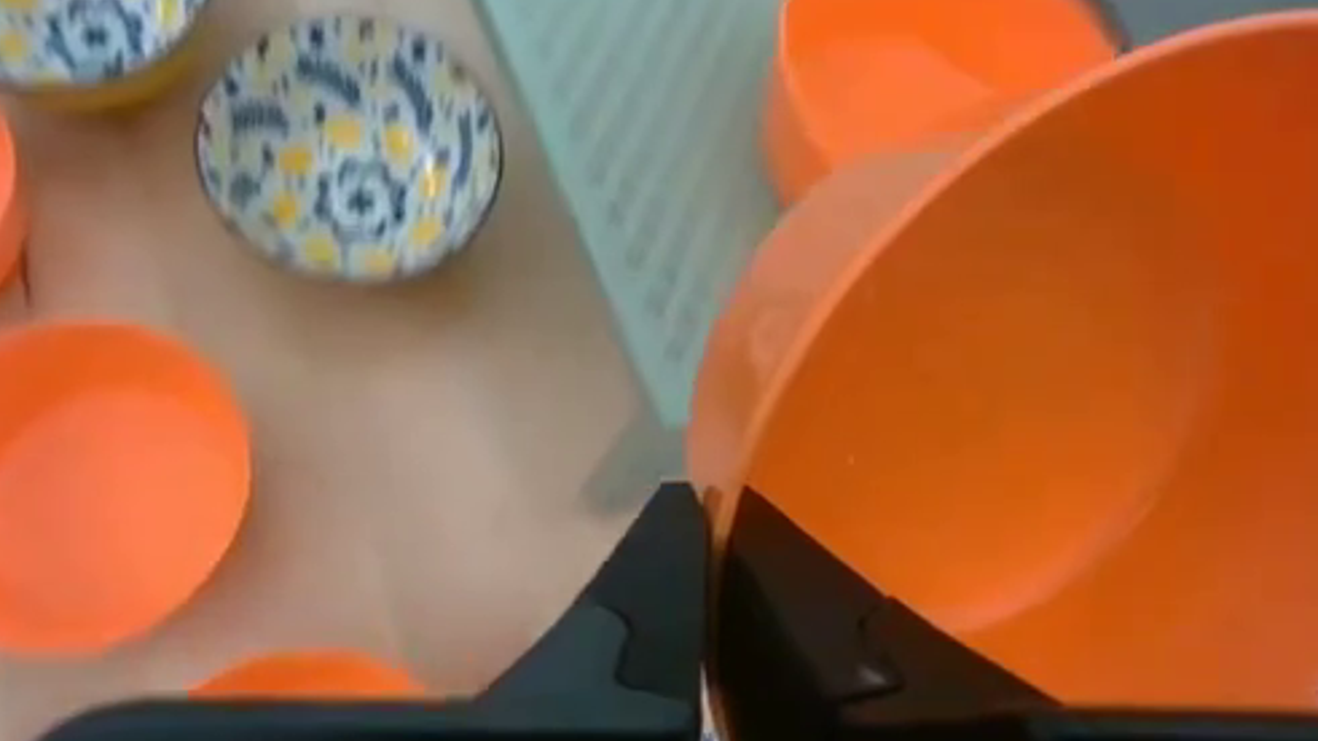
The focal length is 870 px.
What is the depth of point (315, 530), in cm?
35.7
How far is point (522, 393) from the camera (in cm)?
39.5
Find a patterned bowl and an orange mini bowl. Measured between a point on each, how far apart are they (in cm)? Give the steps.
Patterned bowl: pixel (55, 1), depth ≈ 38.9 cm
Orange mini bowl: pixel (65, 457), depth ≈ 34.2 cm
Gap across the image ≈ 20.7 cm
Depth gap = 38.9 - 34.2 = 4.7 cm
Distance = √(gap across the image² + depth gap²) = √(20.7² + 4.7²) = 21.2 cm
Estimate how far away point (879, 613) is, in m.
0.072
